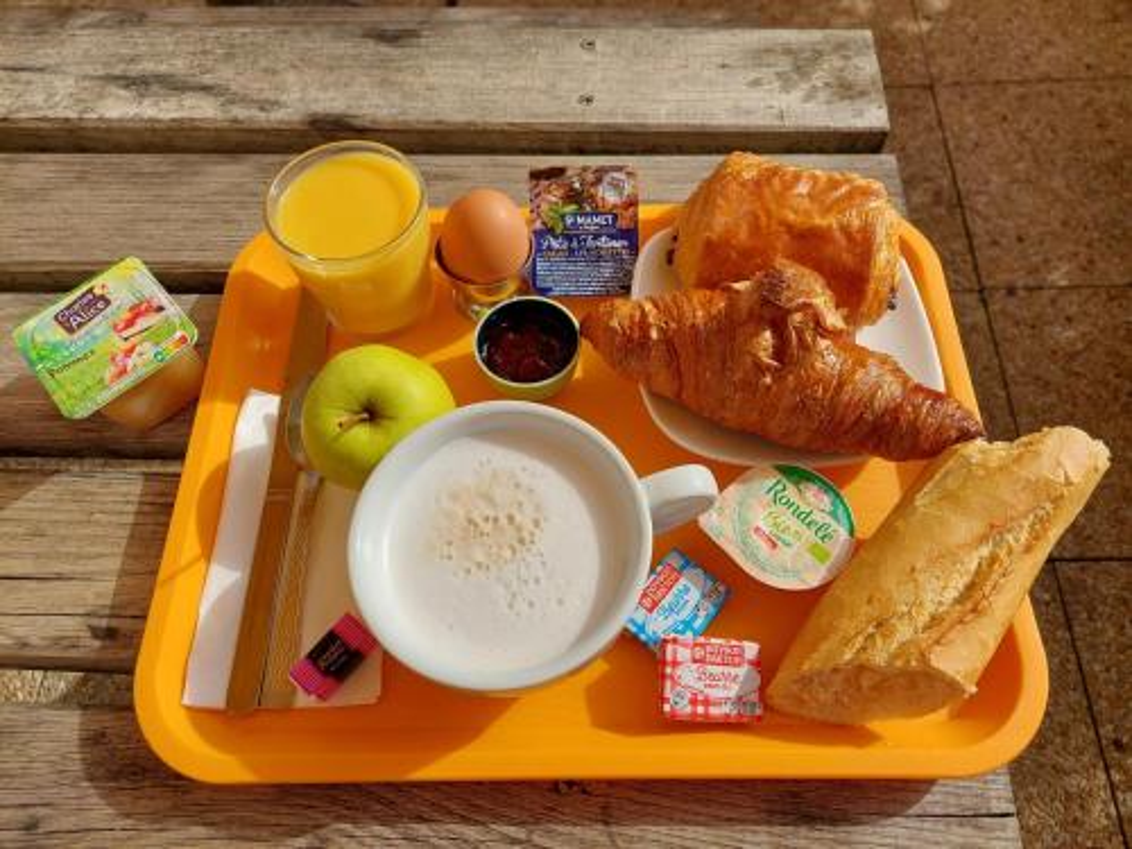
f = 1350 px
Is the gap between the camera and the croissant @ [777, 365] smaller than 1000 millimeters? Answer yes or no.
Yes.
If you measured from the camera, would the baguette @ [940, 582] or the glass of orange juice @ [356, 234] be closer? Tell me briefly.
Should be the baguette.
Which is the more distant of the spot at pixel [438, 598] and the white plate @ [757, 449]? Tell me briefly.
The white plate @ [757, 449] is further away.
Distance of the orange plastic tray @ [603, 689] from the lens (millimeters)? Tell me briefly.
The depth is 572 millimeters.
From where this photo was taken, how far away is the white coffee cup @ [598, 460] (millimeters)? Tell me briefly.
It's about 547 millimeters away.
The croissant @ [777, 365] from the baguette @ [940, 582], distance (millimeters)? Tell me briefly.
Roughly 118 millimeters in a straight line.
